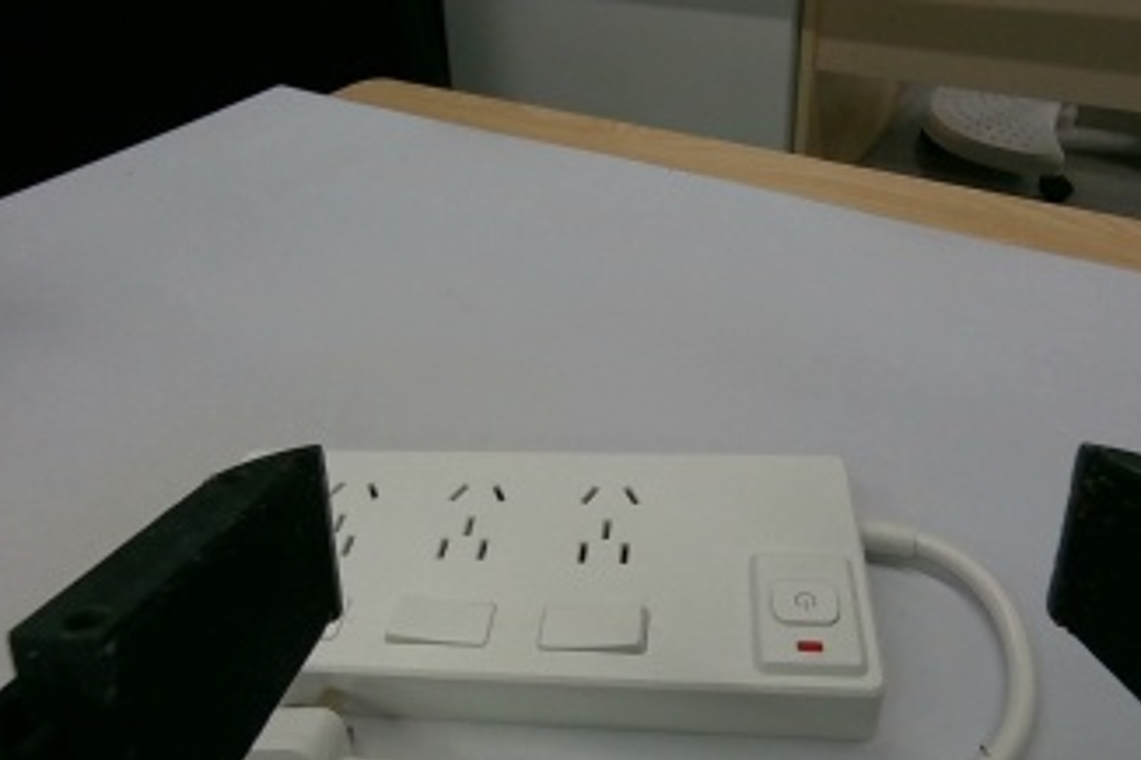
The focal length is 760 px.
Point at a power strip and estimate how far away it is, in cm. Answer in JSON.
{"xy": [589, 590], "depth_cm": 21.9}
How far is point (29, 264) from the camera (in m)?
0.445
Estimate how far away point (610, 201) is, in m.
0.448
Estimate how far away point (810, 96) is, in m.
1.443
